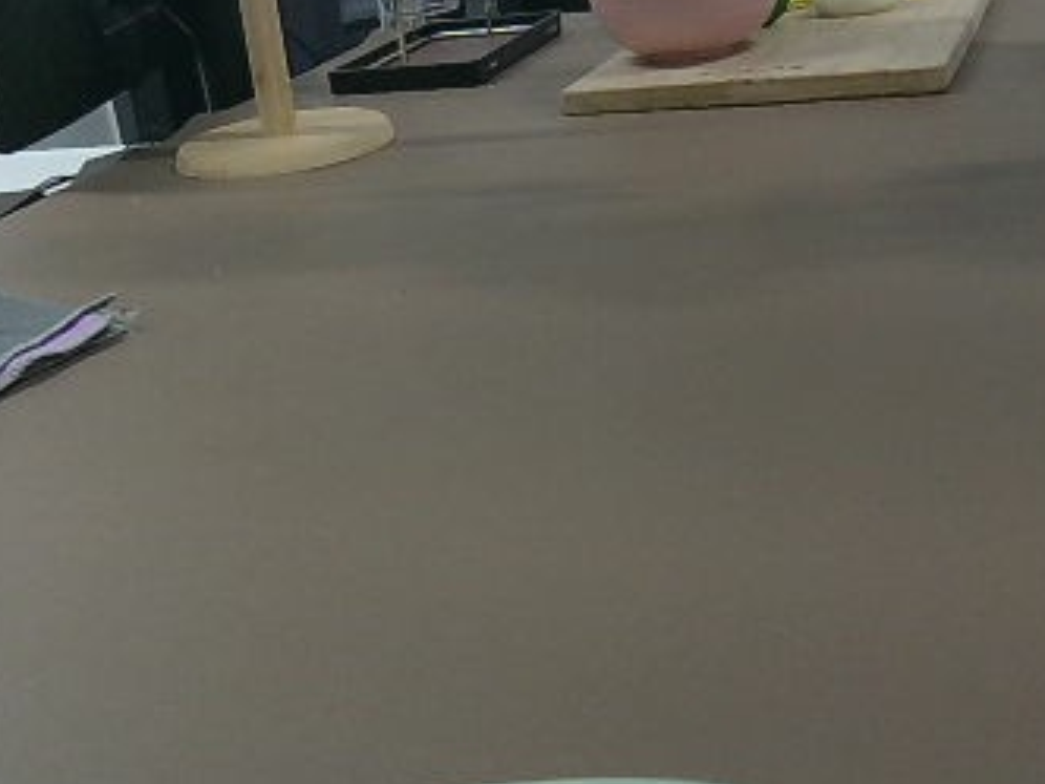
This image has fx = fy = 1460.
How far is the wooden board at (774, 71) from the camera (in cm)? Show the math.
Actual span: about 25.5 cm
Edge pixels: (591, 112), (978, 27)
Span in the image = sqrt((978 - 591)^2 + (112 - 27)^2) = 396 px
Distance = focal length * actual span / span in the image = 1460 * 25.5 / 396 = 94.0 cm
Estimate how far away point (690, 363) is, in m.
0.531
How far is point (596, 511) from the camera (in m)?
0.435
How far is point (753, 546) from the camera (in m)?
0.403
